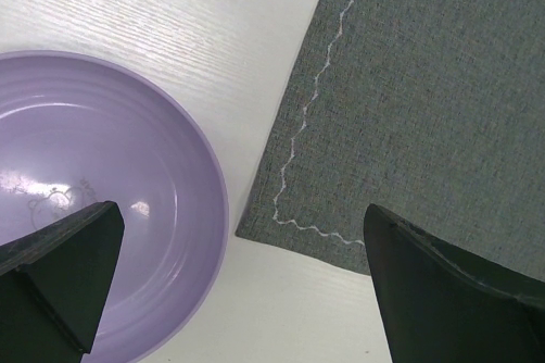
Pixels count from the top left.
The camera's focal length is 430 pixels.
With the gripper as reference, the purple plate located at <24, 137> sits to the left.
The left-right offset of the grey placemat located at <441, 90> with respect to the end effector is 147 millimetres right.
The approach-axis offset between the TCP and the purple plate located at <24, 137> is 85 millimetres.
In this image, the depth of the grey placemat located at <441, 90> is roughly 328 millimetres.
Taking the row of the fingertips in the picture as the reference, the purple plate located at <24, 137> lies above it.
